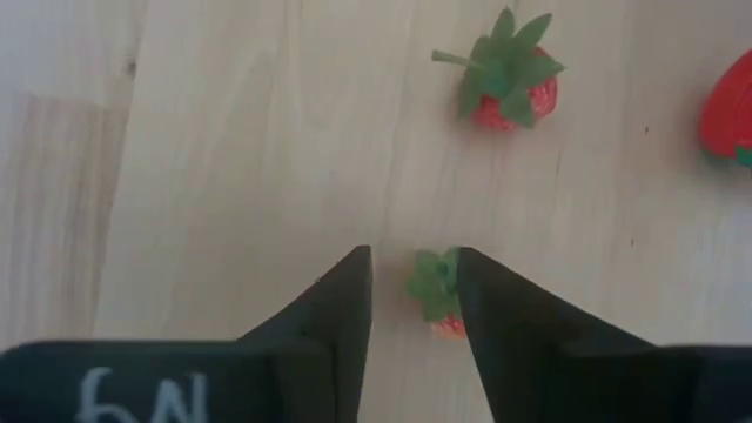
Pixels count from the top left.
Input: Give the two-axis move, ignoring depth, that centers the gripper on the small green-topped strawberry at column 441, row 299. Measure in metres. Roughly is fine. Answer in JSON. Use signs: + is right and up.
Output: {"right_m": 0.01, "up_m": -0.02}
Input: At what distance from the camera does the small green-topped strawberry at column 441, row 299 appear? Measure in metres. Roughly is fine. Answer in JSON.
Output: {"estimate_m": 0.13}
